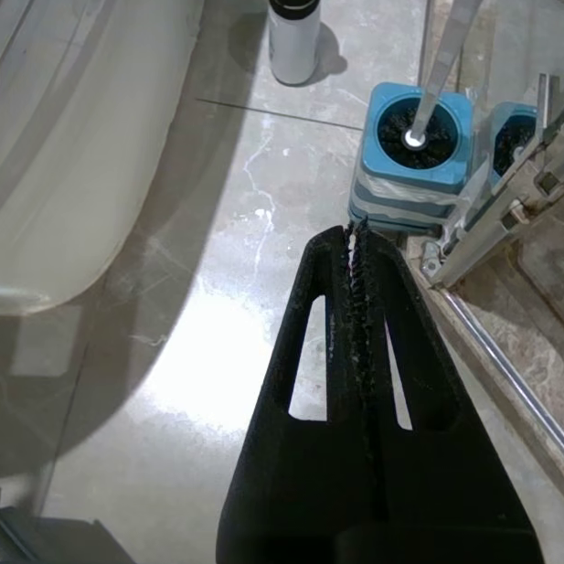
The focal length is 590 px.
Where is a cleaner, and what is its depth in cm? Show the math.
Location: (298, 6)
Edge pixels: (269, 15), (319, 15)
Size in pixels = 319 - 269 = 50 px
Actual size ≈ 5.2 cm
Depth = focal length · actual size / size in pixels = 590 · 5.2 / 50 = 61.4 cm
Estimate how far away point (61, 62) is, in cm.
34.8
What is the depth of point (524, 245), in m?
0.644
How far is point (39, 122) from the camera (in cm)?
35.8
